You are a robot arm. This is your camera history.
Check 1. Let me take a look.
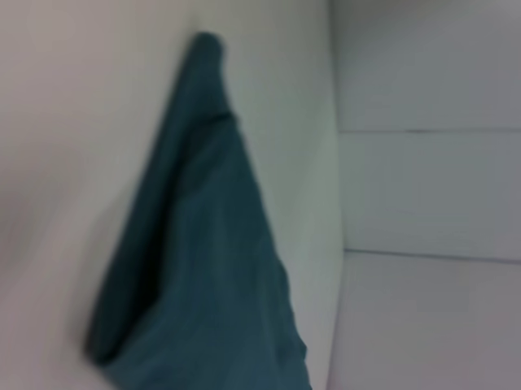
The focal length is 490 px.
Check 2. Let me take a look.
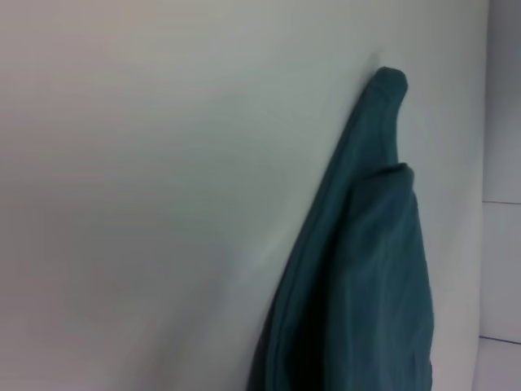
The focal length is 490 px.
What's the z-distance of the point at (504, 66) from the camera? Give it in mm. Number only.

821

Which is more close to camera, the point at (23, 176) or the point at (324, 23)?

point at (23, 176)

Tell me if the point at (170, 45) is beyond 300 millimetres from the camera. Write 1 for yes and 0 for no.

0

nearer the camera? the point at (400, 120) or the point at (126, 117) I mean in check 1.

point at (126, 117)

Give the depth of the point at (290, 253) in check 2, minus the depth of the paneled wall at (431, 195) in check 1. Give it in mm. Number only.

-936

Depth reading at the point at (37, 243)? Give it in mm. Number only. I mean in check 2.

94

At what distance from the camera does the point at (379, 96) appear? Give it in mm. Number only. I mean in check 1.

1005

